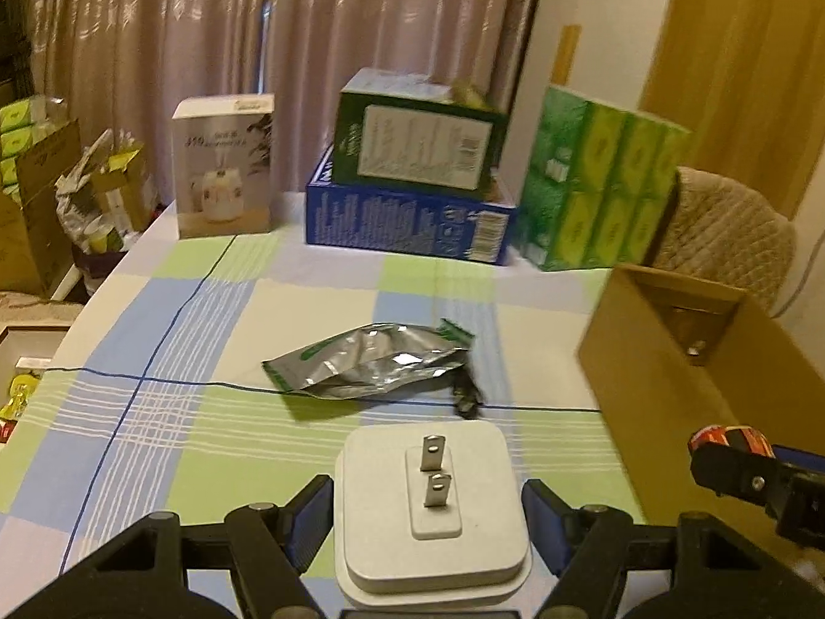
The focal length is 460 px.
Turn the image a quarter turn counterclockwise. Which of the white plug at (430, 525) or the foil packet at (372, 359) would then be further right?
The white plug.

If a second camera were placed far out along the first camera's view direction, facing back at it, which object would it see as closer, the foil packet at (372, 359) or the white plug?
The foil packet.

